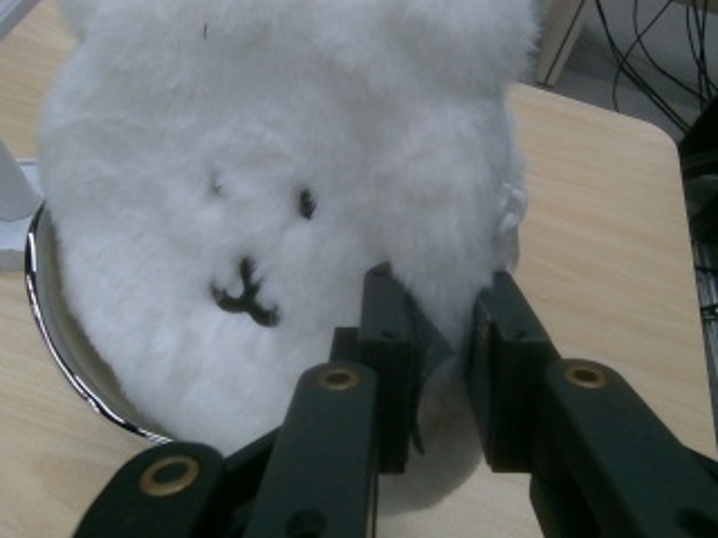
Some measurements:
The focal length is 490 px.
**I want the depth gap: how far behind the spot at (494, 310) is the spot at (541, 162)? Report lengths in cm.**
About 24 cm

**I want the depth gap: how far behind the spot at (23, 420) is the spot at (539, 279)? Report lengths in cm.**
About 6 cm

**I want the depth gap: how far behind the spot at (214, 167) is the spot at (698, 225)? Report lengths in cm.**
About 102 cm

